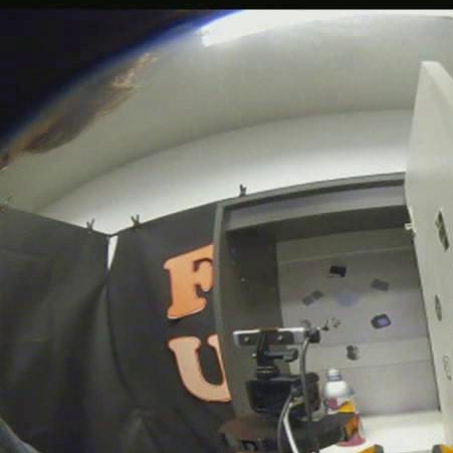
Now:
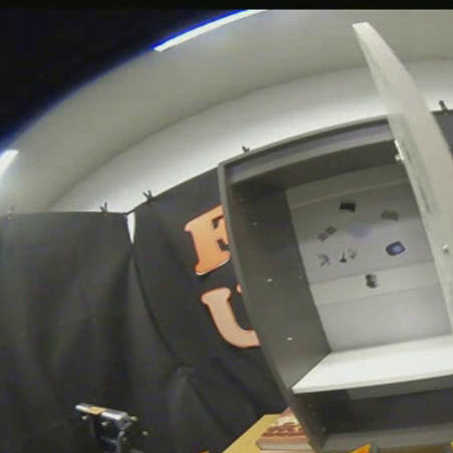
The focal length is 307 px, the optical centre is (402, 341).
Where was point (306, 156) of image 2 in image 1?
[308, 210]
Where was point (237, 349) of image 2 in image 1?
[200, 401]
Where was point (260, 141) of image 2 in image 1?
[258, 184]
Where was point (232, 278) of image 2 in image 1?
[209, 328]
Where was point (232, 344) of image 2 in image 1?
[195, 395]
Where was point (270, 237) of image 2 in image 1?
[254, 292]
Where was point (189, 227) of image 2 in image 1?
[169, 265]
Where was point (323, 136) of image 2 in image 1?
[330, 190]
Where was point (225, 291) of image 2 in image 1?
[194, 341]
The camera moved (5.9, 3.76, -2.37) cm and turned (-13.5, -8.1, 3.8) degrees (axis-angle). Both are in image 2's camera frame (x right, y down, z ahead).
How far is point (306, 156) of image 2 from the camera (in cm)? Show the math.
Match in image 1: (308, 210)
Lens distortion: too large to triangulate
Depth by eye ≈ 46.5 cm
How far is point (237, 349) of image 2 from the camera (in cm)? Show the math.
Match in image 1: (200, 401)
Lens distortion: too large to triangulate
Depth by eye ≈ 113.9 cm
